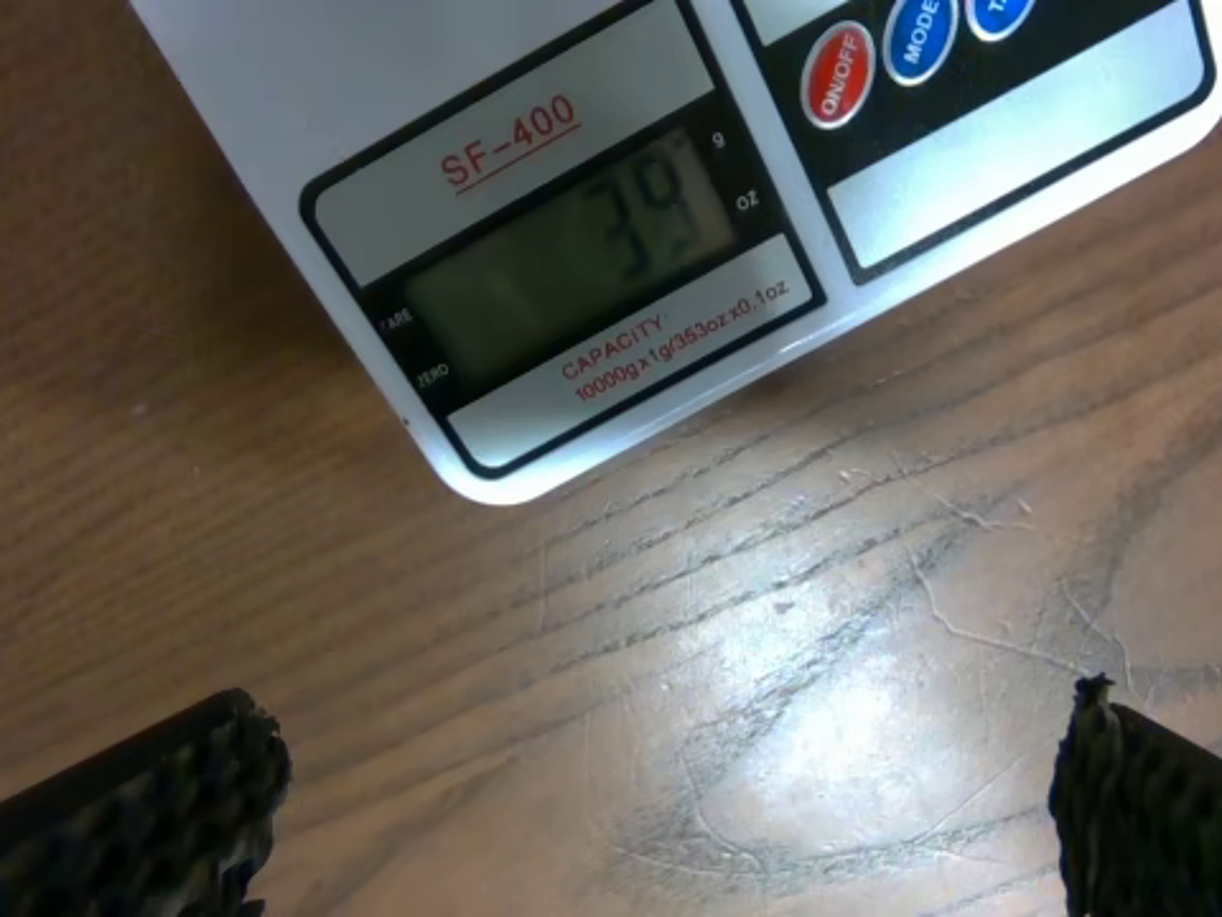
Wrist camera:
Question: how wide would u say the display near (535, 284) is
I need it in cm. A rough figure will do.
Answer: I'd estimate 2 centimeters.

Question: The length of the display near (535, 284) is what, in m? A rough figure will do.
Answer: Estimated 0.05 meters.

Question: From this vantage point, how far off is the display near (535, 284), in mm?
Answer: Estimated at 136 millimeters.

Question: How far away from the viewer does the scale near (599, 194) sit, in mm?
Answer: About 132 millimeters.

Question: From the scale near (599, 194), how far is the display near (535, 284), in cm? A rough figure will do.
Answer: About 2 centimeters, straight-line.

